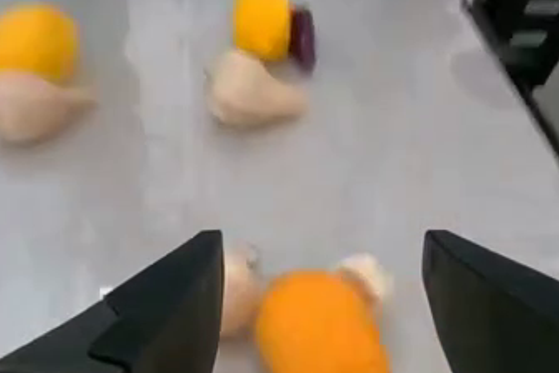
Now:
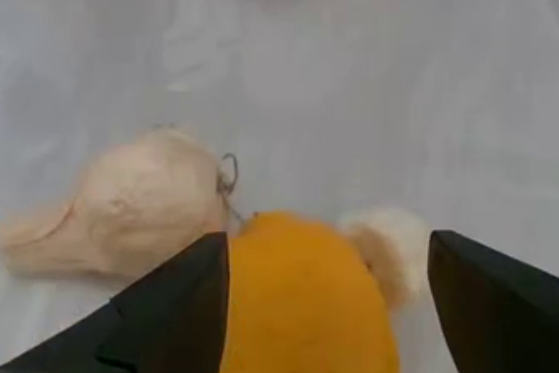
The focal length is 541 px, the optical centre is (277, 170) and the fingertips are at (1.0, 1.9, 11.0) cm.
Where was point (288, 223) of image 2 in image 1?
[296, 276]
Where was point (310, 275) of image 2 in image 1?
[313, 305]
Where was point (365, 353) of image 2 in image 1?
[362, 354]
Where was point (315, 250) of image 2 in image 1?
[316, 290]
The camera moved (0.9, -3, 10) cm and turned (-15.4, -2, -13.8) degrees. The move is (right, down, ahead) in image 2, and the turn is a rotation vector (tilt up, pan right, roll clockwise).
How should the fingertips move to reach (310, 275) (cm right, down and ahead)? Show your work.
Match in image 1: (313, 305)
Lens distortion: small
Corrected for the turn = (313, 305) rotated by (15.4, 2, 13.8) degrees = (315, 165)
Shift in y = 165 - 275 = -110 px
Pixels from centre = 165 - 170 = -5 px
Depth = (focal length * move down - pixels from centre * move ahead) / shift = (541 * (-3) - (-5) * 10) / (-110) = (-1623 - (-50)) / (-110) = -1573 / (-110) = 14.3 cm
Right of the camera = (x - centre x) * depth / focal length = (310 - 277) * 14.3 / 541 = 0.9 cm
Down from the camera = (y - centre y) * depth / focal length = (275 - 170) * 14.3 / 541 = 2.8 cm
Offset = (right, down, depth) - fingertips = (0.9, 2.8, 14.3) - (1.0, 1.9, 11.0) = (-0.1, 0.9, 3.3) cm
Would closing now pinch that exact spot? no
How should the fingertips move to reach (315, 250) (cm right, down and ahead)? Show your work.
Match in image 1: (316, 290)
Lens distortion: small
Corrected for the turn = (316, 290) rotated by (15.4, 2, 13.8) degrees = (322, 152)
Shift in y = 152 - 250 = -98 px
Pixels from centre = 152 - 170 = -18 px
Depth = (focal length * move down - pixels from centre * move ahead) / shift = (541 * (-3) - (-18) * 10) / (-98) = (-1623 - (-180)) / (-98) = -1443 / (-98) = 14.7 cm
Right of the camera = (x - centre x) * depth / focal length = (315 - 277) * 14.7 / 541 = 1.0 cm
Down from the camera = (y - centre y) * depth / focal length = (250 - 170) * 14.7 / 541 = 2.2 cm
Offset = (right, down, depth) - fingertips = (1.0, 2.2, 14.7) - (1.0, 1.9, 11.0) = (0.0, 0.3, 3.7) cm
Would closing now pinch that exact spot? no
